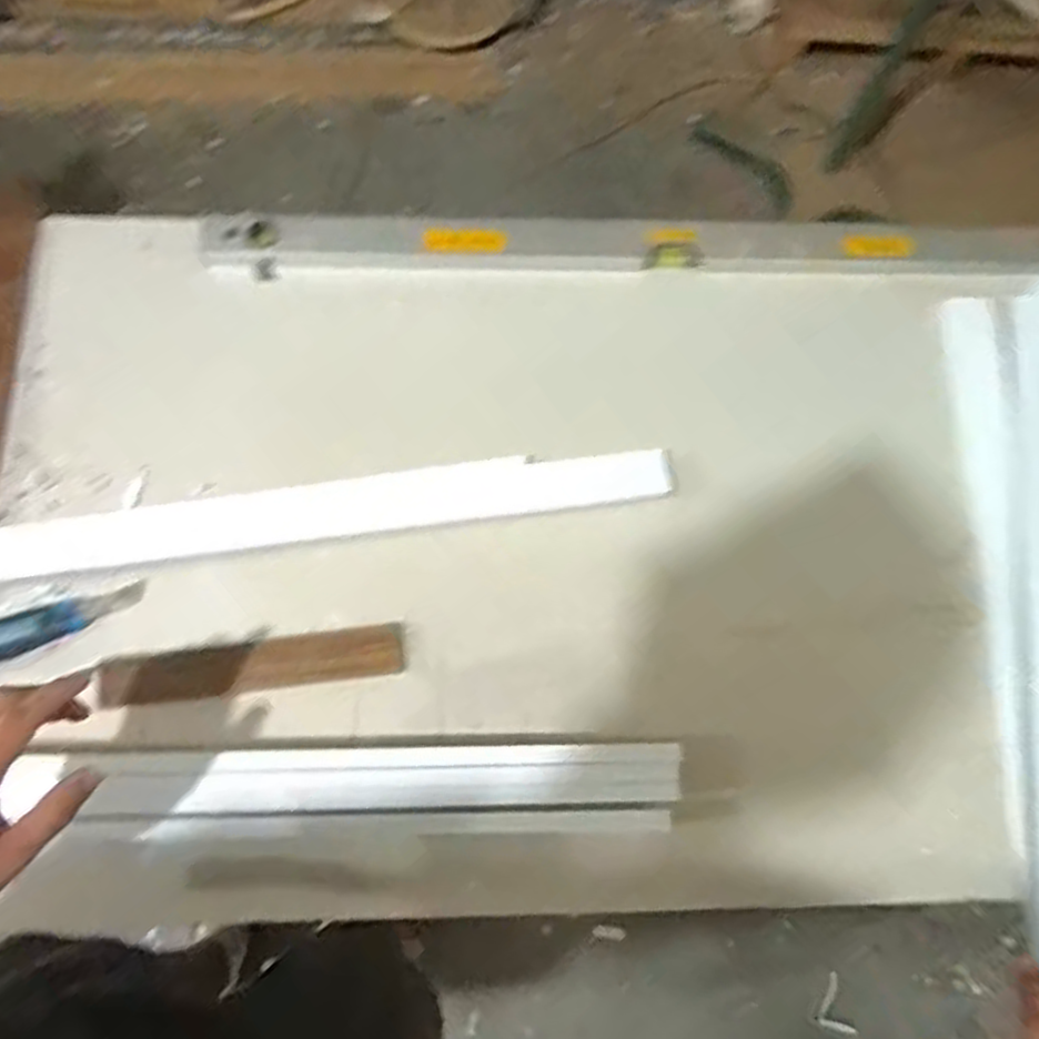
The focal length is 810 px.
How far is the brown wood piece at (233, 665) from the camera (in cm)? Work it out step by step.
Edges: (95, 688), (405, 645)
Physical size ≈ 28.5 cm
Size in pixels = √((405 − 95)² + (688 − 645)²) = 313 px
Depth = focal length × physical size ÷ size in pixels = 810 × 28.5 ÷ 313 = 73.8 cm
